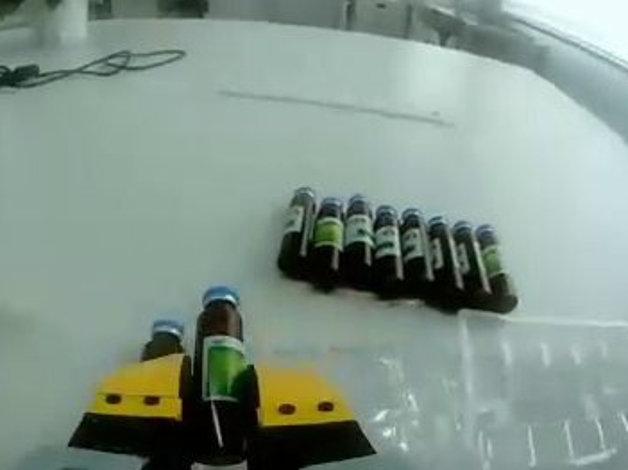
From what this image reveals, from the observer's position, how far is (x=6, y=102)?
1.180ft

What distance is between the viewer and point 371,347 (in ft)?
0.592

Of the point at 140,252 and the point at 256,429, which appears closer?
the point at 256,429

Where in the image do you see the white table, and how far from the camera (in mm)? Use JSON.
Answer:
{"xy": [158, 168], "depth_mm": 279}

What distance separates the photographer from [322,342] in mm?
180

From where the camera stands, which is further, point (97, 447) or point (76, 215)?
point (76, 215)

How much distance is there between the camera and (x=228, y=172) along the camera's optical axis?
288mm

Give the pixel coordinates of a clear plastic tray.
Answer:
(507, 379)

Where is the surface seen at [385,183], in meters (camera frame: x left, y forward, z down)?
(-0.059, 0.305, -0.041)

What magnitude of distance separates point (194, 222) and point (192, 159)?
85mm

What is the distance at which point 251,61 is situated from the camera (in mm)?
547

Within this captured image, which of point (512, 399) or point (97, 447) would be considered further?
point (512, 399)

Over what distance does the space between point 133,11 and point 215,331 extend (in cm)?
464.8

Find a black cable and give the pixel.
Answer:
[42, 70]

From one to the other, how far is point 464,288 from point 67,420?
20.6 centimetres

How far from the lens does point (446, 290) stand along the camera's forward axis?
0.662 ft

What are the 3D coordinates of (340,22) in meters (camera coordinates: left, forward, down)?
(-0.116, 1.098, -0.682)

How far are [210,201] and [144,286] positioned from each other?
3.48 inches

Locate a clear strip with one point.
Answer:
(337, 106)

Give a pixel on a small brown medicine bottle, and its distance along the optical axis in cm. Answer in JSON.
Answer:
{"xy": [219, 356], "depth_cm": 11.5}

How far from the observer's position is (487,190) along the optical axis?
1.048ft

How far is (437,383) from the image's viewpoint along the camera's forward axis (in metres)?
0.167
